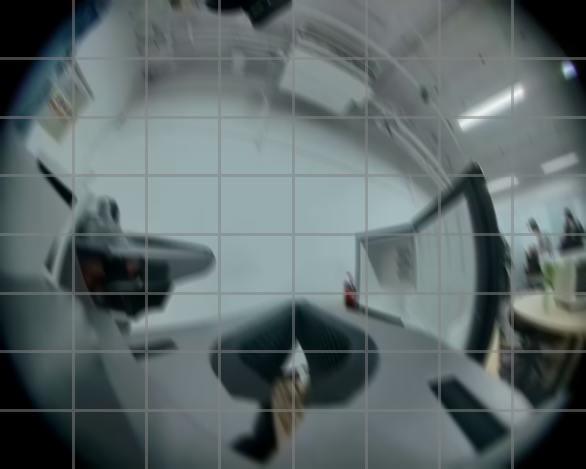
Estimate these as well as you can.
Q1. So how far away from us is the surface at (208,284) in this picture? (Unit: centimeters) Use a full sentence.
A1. The camera is separated from the surface at (208,284) by 84.2 centimetres.

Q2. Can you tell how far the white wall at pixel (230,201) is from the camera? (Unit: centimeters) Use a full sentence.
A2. Measured from the camera, the white wall at pixel (230,201) is 98.2 centimetres away.

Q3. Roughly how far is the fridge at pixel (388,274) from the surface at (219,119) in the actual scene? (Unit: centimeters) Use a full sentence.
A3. The fridge at pixel (388,274) and the surface at (219,119) are 193.9 centimetres apart.

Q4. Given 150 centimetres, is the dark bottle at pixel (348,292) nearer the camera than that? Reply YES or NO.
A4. YES

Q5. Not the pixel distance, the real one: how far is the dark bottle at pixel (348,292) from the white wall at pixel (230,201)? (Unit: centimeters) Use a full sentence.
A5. The actual distance between the dark bottle at pixel (348,292) and the white wall at pixel (230,201) is close to 101.3 centimetres.

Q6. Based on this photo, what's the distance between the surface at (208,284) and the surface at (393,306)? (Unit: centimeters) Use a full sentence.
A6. The surface at (208,284) and the surface at (393,306) sit about 123.6 centimetres from each other.

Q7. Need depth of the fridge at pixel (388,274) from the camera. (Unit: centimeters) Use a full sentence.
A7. The fridge at pixel (388,274) appears at a camera distance of 78.3 centimetres.

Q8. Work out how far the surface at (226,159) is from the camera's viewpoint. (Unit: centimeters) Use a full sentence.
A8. From where the picture was taken, the surface at (226,159) is about 100.7 centimetres away.

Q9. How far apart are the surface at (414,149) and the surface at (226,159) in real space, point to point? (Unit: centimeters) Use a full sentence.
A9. The actual distance between the surface at (414,149) and the surface at (226,159) is close to 269.6 centimetres.

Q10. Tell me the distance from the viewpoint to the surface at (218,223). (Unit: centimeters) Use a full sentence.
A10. The camera is separated from the surface at (218,223) by 93.3 centimetres.

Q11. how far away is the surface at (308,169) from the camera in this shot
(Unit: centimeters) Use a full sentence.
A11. From where the picture was taken, the surface at (308,169) is about 127.1 centimetres away.

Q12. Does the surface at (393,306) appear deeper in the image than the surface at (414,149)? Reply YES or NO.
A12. NO

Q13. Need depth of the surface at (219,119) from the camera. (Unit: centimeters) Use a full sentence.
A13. The distance between the camera and the surface at (219,119) comes out to 101.7 centimetres.

